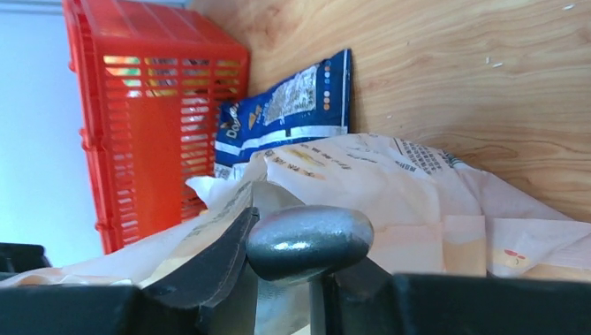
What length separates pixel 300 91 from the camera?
40.2cm

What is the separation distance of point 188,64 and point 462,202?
1.396 feet

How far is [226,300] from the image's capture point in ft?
0.246

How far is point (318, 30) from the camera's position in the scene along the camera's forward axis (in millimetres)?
426

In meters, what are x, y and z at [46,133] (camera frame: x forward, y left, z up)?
(0.800, 0.542, 0.075)

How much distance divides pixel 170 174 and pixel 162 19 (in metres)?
0.250

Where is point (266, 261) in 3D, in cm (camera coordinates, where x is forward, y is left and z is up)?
(8.3, 0.6, -2.1)

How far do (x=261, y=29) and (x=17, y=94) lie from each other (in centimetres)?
58.6

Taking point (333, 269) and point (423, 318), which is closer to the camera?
point (423, 318)

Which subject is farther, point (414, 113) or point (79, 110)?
point (79, 110)

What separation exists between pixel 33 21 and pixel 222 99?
52.5cm

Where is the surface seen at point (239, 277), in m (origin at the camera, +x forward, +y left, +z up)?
(0.089, 0.013, -0.026)

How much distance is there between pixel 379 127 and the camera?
1.195 feet

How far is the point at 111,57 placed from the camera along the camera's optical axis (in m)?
0.466

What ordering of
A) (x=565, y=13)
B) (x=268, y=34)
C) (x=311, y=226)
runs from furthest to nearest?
(x=268, y=34) > (x=565, y=13) > (x=311, y=226)

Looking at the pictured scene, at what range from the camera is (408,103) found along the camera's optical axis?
0.330m

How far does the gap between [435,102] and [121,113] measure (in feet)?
1.322

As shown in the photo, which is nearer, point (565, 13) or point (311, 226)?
point (311, 226)

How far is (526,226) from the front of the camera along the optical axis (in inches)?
9.06

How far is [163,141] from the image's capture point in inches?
22.29

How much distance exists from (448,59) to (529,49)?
60 millimetres

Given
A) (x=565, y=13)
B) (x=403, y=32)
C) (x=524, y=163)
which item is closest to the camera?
(x=565, y=13)

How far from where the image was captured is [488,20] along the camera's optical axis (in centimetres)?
25.9
